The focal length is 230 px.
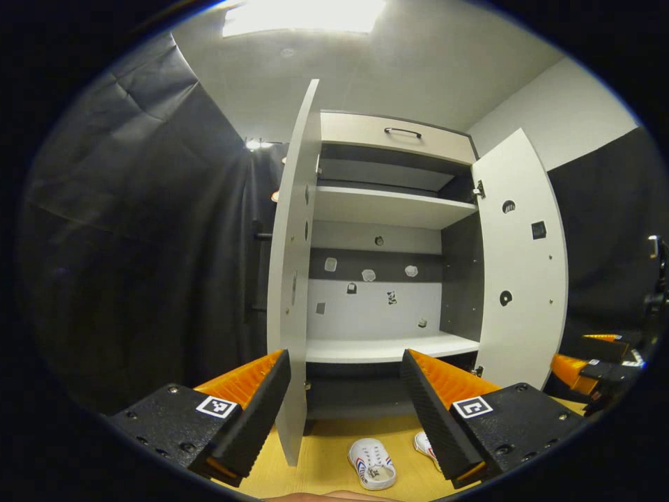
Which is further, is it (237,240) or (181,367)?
(237,240)

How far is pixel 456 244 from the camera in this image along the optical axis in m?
0.65

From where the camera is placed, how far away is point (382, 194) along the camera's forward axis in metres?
0.54

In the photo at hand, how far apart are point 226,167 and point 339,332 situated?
35.34 inches

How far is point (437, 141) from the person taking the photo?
0.56 meters

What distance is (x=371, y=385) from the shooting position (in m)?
0.57

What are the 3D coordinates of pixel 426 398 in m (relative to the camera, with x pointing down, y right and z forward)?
(0.084, 0.045, 0.081)

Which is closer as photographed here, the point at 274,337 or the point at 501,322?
the point at 274,337

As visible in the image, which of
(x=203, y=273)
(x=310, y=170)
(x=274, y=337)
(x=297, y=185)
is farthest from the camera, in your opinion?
(x=203, y=273)

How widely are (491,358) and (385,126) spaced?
2.562ft

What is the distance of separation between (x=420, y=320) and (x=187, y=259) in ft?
2.76

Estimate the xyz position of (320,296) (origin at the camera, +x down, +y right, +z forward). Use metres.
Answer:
(0.170, -0.046, 0.716)

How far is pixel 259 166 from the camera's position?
96.0cm

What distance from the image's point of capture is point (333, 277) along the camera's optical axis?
724mm

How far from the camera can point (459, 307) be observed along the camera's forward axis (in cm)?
59.7

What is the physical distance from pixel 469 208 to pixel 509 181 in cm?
16.6

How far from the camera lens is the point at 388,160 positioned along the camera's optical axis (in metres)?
0.61
